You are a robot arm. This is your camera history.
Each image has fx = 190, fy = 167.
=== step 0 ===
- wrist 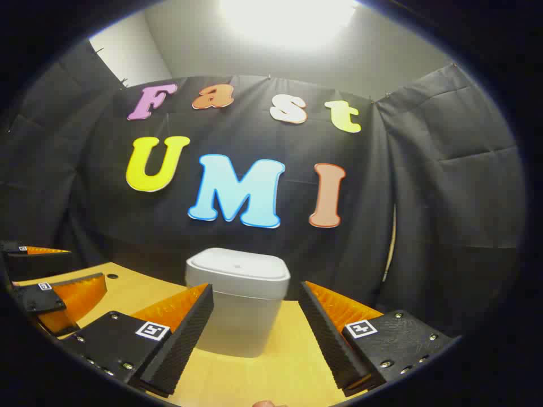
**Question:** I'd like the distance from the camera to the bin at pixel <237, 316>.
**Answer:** In this image, the depth of the bin at pixel <237, 316> is roughly 0.267 m.

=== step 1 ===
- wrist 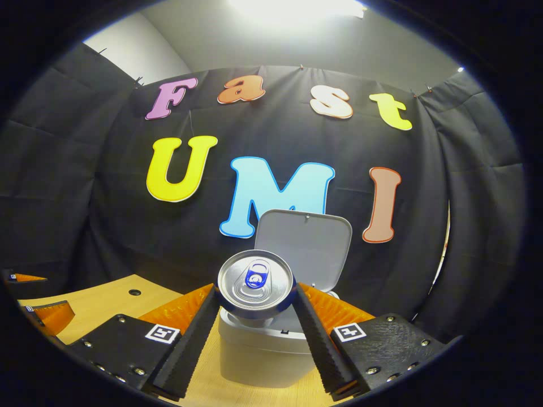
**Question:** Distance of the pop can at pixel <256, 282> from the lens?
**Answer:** Looking through the camera, the pop can at pixel <256, 282> is about 0.128 m away.

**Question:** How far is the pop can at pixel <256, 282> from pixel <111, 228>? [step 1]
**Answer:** Between the pop can at pixel <256, 282> and pixel <111, 228>, the distance is 0.897 m.

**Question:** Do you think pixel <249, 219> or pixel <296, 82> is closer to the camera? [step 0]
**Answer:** Between pixel <296, 82> and pixel <249, 219>, the nearer to the camera turns out to be pixel <249, 219>.

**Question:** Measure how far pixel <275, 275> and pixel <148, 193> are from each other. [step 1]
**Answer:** The distance of pixel <275, 275> from pixel <148, 193> is about 0.695 m.

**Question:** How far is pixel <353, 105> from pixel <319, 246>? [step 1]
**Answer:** Pixel <319, 246> lies at a distance from pixel <353, 105> of about 0.695 m.

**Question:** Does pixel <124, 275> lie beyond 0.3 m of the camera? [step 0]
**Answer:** Yes

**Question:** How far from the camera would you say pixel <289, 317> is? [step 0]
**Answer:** The depth of pixel <289, 317> is 0.540 m.

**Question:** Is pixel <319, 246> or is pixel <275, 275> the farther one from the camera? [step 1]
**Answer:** Out of pixel <319, 246> and pixel <275, 275>, the one further from the camera is pixel <319, 246>.

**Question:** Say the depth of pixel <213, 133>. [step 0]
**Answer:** Pixel <213, 133> has a depth from the camera of 0.723 m.

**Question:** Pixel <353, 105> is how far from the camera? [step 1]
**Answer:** In camera coordinates, pixel <353, 105> has a depth of 0.612 m.

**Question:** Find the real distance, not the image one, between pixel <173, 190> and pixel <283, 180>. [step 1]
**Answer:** The direct distance between pixel <173, 190> and pixel <283, 180> works out to 0.402 m.

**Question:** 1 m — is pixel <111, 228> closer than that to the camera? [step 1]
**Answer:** Yes

